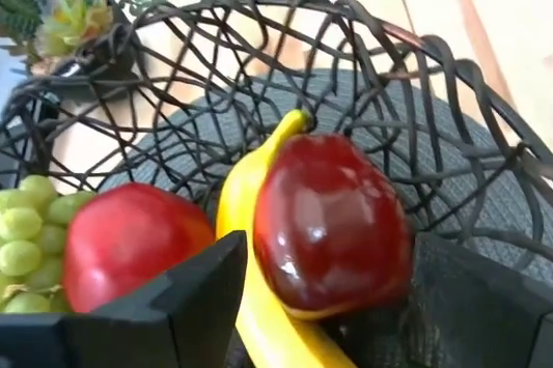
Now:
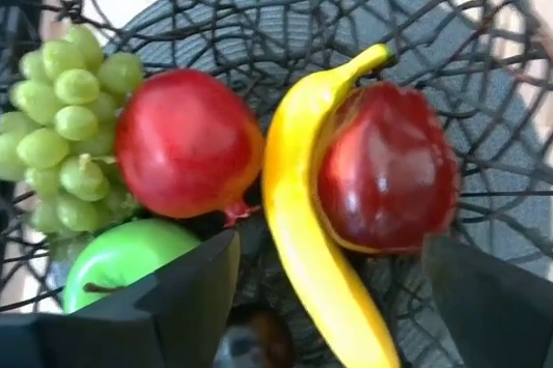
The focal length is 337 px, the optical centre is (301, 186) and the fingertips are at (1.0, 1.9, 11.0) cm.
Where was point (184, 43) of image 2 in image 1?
[139, 170]
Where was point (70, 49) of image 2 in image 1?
[19, 194]
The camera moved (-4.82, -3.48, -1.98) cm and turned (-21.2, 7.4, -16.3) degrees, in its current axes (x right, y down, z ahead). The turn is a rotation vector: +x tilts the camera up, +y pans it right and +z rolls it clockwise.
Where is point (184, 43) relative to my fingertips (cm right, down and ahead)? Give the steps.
In image 1: (139, 170)
Lens distortion: small
With the camera's turn undone = (139, 170) rotated by (21.2, -7.4, 16.3) degrees = (90, -33)
Shift in x = 90 - 184 = -94 px
Pixels from centre = 90 - 301 = -211 px
Depth = (focal length * move right - pixels from centre * move ahead) / shift = (337 * (-4.82) - (-211) * (-1.98)) / (-94) = (-1624.34 - 417.78) / (-94) = -2042.12 / (-94) = 21.7 cm
Right of the camera = (x - centre x) * depth / focal length = (184 - 301) * 21.7 / 337 = -7.5 cm
Down from the camera = (y - centre y) * depth / focal length = (43 - 186) * 21.7 / 337 = -9.2 cm
Offset = (right, down, depth) - fingertips = (-7.5, -9.2, 21.7) - (1.0, 1.9, 11.0) = (-8.5, -11.1, 10.7) cm
Between the fingers? no
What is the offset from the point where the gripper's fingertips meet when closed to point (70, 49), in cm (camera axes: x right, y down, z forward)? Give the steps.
In image 1: (19, 194)
Lens distortion: small
With the camera's turn undone = (19, 194) rotated by (21.2, -7.4, 16.3) degrees = (-75, -55)
Shift in x = -75 - 70 = -145 px
Pixels from centre = -75 - 301 = -376 px
Depth = (focal length * move right - pixels from centre * move ahead) / shift = (337 * (-4.82) - (-376) * (-1.98)) / (-145) = (-1624.34 - 744.48) / (-145) = -2368.82 / (-145) = 16.3 cm
Right of the camera: about -11.4 cm
Down from the camera: about -6.7 cm
Offset = (right, down, depth) - fingertips = (-11.4, -6.7, 16.3) - (1.0, 1.9, 11.0) = (-12.4, -8.6, 5.3) cm
Between the fingers? no
